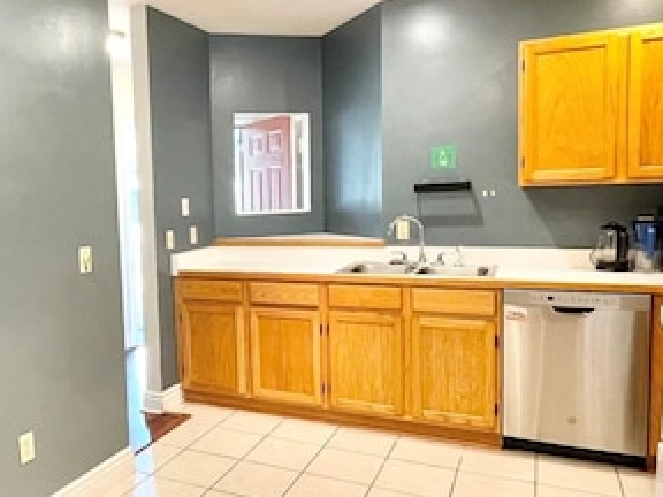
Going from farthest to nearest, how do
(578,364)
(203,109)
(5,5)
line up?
(203,109) → (578,364) → (5,5)

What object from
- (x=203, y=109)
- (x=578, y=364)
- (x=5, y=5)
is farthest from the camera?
(x=203, y=109)

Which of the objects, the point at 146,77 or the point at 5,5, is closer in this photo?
the point at 5,5

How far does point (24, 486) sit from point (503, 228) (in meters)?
2.81

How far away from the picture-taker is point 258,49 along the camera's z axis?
4.07 metres

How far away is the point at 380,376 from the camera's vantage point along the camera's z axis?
323cm

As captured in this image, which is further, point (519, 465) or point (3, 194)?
point (519, 465)

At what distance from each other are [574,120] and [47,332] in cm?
272

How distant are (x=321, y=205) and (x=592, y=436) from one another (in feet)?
7.08

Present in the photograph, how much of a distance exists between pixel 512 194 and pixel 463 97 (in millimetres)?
619

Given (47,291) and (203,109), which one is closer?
(47,291)

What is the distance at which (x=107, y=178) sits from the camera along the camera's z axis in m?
2.58

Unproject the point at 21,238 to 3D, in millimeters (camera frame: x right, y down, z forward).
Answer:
(-1236, -42, 2069)

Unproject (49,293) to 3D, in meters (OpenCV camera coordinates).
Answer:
(-1.19, 0.19, 2.22)

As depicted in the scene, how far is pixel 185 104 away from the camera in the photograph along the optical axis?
3621 mm

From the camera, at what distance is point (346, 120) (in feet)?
13.2

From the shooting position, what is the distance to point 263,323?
3386 mm

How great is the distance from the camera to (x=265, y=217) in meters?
4.16

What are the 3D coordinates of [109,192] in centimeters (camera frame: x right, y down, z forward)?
(-109, -28, 261)

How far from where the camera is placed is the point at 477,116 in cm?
353

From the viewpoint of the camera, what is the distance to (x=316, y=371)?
3.33m

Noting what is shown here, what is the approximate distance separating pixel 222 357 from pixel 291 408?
1.66ft

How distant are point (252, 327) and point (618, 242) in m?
1.96
